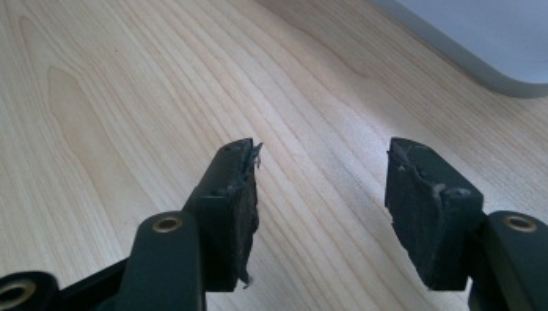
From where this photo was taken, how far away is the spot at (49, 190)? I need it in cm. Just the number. 19.3
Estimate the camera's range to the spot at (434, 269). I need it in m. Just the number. 0.075
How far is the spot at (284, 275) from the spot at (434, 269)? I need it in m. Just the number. 0.078
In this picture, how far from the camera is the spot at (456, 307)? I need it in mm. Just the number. 120
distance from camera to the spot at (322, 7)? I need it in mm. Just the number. 176
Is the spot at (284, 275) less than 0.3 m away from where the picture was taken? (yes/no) Yes.
